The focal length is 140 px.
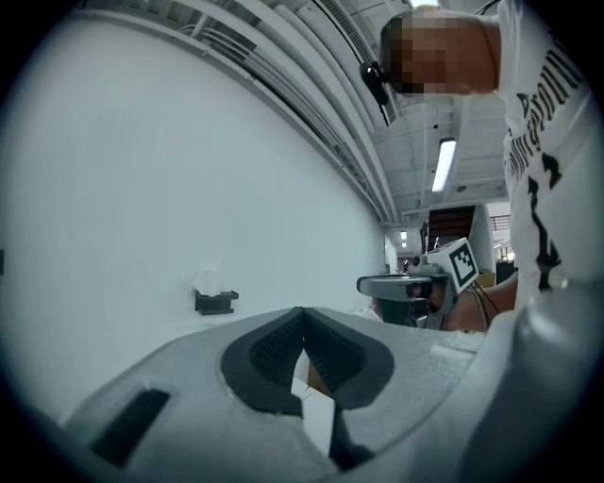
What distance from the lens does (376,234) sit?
3164 mm

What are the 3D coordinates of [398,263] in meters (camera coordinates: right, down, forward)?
(3.379, 0.822, 4.442)

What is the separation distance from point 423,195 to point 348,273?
7.294 ft

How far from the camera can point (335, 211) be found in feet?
5.173

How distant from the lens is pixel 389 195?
2.232m

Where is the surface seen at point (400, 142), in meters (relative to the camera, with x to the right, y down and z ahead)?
(1.332, -1.333, 1.490)

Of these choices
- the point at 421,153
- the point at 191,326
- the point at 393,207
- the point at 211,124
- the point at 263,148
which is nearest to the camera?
the point at 191,326

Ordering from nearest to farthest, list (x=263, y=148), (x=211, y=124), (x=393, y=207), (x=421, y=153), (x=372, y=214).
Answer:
(x=211, y=124), (x=263, y=148), (x=421, y=153), (x=393, y=207), (x=372, y=214)

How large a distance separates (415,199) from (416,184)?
62.6cm

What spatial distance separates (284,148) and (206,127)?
0.602 m

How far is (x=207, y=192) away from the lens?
0.581m

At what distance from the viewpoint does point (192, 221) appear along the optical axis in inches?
20.87

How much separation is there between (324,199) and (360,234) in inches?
43.23

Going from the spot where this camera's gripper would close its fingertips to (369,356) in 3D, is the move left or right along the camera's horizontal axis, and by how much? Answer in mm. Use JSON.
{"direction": "right", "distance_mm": 23}

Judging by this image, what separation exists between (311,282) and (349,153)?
1567 mm

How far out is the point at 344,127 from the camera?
1.109 m

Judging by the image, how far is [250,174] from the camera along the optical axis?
0.771m

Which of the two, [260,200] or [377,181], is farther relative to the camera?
[377,181]

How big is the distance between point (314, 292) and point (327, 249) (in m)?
0.434

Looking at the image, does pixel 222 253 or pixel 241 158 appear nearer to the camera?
pixel 222 253

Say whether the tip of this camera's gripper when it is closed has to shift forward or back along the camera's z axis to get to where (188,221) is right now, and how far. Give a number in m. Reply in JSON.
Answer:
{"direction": "forward", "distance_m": 0.404}

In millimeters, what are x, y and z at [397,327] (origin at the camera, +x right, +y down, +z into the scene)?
(57, 53, 68)

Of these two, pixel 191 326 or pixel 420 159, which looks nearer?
pixel 191 326

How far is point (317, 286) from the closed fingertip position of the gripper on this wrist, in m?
1.162

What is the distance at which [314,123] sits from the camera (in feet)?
3.848

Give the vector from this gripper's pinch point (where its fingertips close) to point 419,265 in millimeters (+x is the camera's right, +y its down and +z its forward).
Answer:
(208, -7, 109)

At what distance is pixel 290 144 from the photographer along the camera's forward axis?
1.062 m
